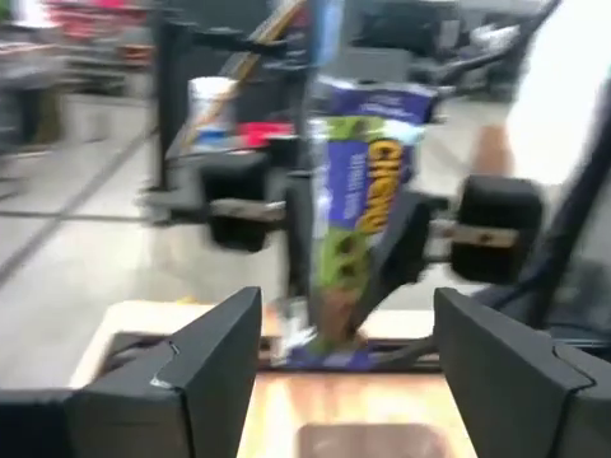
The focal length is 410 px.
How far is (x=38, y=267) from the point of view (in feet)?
7.527

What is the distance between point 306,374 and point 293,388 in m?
0.038

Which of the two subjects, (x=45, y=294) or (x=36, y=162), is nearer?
(x=45, y=294)

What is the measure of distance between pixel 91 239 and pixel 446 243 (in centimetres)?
276.5

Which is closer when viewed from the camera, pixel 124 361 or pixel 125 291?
pixel 124 361

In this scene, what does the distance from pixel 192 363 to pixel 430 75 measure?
183mm

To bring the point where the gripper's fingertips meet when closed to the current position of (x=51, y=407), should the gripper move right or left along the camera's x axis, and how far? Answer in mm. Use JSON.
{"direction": "left", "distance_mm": 33}

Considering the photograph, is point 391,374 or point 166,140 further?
point 166,140

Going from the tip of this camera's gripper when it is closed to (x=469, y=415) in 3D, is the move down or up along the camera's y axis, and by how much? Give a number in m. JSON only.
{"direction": "down", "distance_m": 0.019}

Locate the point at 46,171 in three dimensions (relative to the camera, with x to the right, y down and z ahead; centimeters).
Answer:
(-216.3, -48.4, 344.5)

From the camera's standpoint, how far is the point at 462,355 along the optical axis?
0.087m

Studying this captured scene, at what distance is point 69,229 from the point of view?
2.679 meters

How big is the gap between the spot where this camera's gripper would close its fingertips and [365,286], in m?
0.051

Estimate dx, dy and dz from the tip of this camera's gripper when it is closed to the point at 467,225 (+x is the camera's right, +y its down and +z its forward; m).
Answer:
(0.075, -0.022, 0.109)

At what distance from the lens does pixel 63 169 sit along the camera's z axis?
348.2 cm

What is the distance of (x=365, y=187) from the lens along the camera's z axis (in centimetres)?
13.8

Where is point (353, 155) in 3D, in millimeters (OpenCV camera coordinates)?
(15, -24, 133)

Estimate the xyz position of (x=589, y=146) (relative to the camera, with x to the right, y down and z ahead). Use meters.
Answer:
(0.388, -0.112, 0.553)

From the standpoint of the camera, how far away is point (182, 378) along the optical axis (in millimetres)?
61

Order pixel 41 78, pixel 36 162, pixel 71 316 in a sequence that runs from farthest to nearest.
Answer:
pixel 41 78 > pixel 36 162 > pixel 71 316

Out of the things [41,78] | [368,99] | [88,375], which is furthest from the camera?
[41,78]

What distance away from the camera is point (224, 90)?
1.133 metres

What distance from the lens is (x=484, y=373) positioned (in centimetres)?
7.9

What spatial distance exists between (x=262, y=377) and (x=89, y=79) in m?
5.601

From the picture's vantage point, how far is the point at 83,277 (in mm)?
2250

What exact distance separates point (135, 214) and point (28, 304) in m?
1.044

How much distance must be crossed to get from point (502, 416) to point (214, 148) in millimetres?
1259
